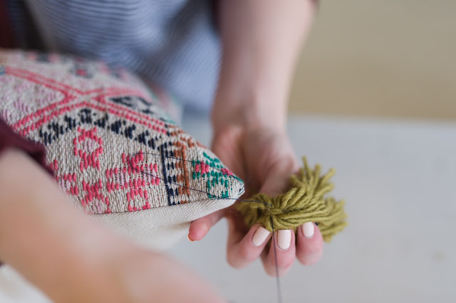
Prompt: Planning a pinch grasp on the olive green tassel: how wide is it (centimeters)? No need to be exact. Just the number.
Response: 6

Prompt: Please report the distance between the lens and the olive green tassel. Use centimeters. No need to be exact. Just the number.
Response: 43

